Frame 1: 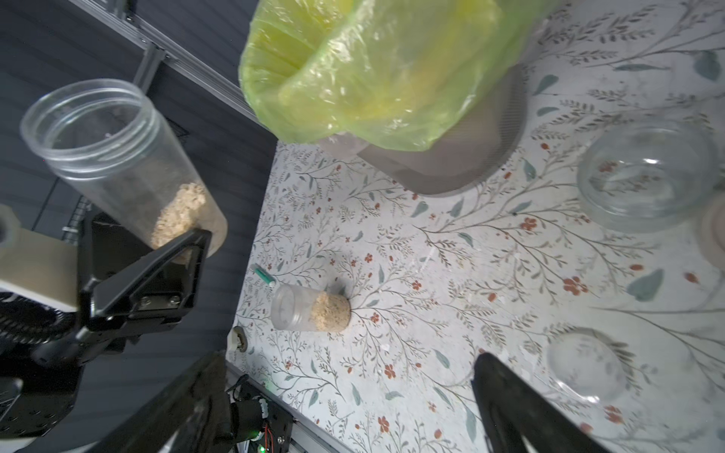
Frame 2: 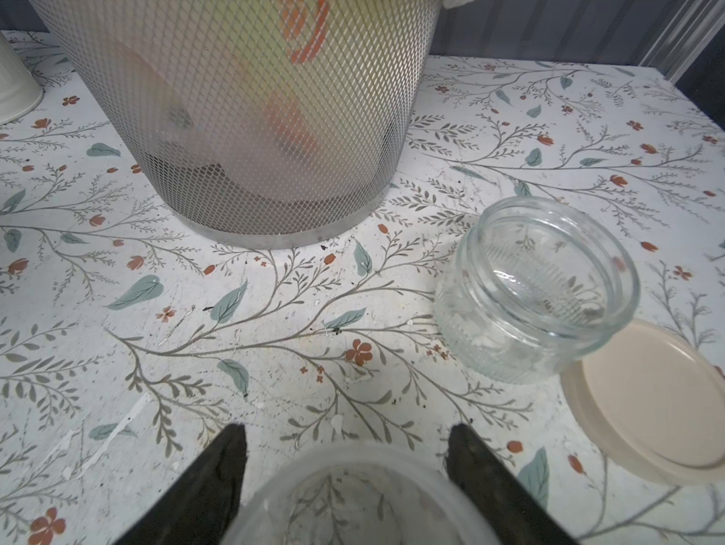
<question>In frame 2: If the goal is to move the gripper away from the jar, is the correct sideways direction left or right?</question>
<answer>Left.</answer>
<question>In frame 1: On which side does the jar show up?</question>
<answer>Left.</answer>
